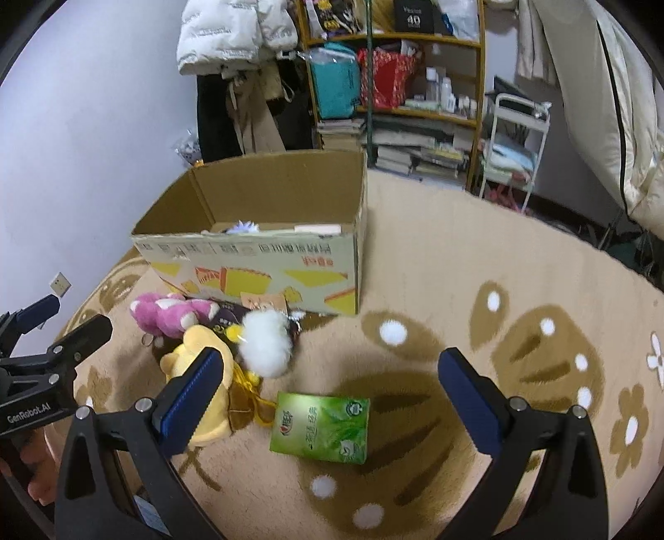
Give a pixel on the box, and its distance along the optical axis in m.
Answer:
[257,258], 0.205 m

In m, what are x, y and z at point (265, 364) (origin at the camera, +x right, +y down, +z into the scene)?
(-0.054, 0.072, 0.196)

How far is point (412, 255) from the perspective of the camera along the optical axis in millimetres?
308

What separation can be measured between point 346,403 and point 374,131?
41.50 inches

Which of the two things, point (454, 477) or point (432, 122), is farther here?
point (432, 122)

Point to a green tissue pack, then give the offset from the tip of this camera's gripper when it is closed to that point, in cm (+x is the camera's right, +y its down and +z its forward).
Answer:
(319, 426), offset (-1.0, 7.6, 3.8)

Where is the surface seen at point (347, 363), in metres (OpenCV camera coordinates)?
(0.015, 0.082, 0.228)

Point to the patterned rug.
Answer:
[498, 291]

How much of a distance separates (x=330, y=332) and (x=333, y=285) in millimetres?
57

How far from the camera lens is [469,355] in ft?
0.700

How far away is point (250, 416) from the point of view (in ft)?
0.653

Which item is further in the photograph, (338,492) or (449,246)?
(449,246)

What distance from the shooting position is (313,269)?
0.682 ft

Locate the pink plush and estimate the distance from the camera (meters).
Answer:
(169, 314), 0.222 meters

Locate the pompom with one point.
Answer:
(265, 341)

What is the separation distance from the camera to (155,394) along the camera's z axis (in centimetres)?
21.5

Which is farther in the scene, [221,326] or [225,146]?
[225,146]

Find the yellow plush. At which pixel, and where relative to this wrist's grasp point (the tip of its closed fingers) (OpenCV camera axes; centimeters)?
(218, 414), offset (-8.9, 7.3, 3.7)

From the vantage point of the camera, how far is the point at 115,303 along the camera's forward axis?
320 millimetres

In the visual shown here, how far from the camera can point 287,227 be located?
35.6 cm

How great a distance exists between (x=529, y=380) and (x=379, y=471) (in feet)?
0.550

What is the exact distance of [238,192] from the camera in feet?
1.064

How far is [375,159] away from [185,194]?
0.915 meters
